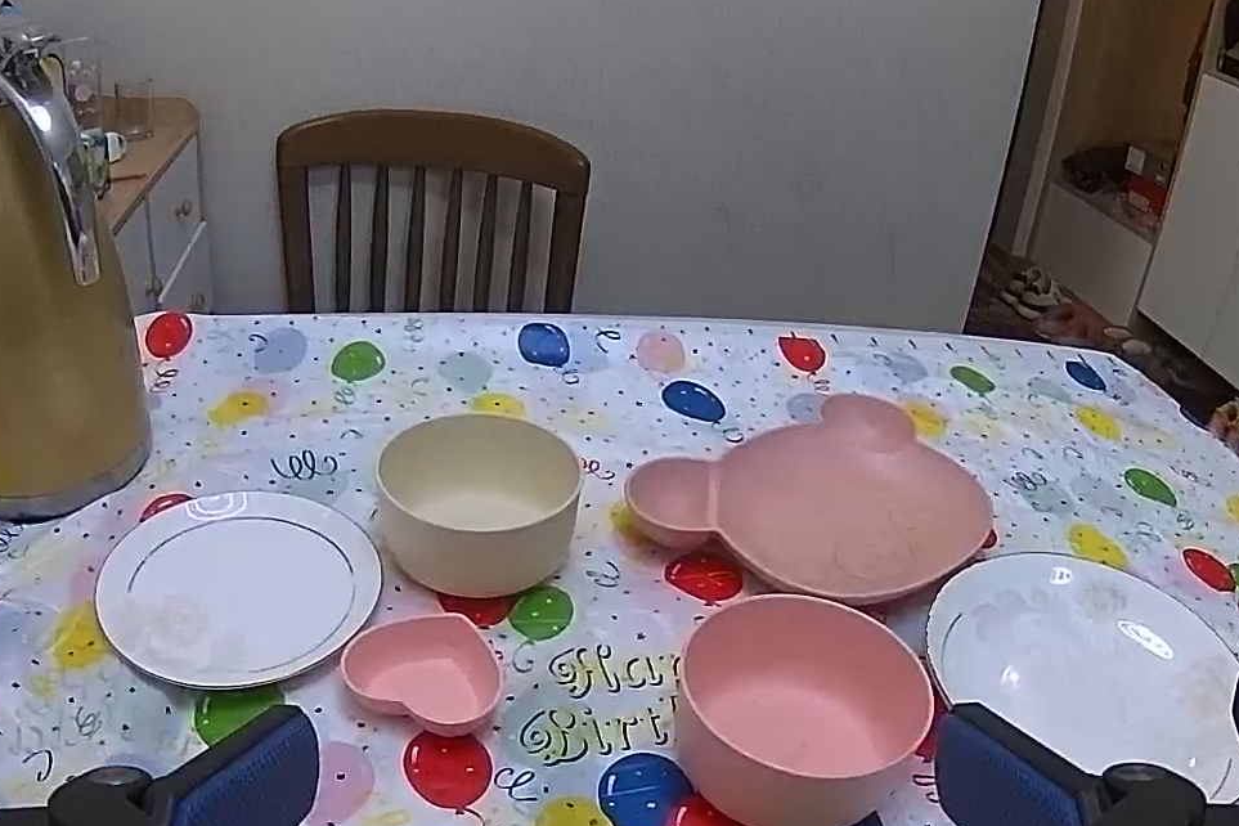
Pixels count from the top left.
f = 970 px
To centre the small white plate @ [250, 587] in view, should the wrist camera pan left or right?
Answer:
left
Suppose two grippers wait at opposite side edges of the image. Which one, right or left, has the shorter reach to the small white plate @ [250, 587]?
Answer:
left
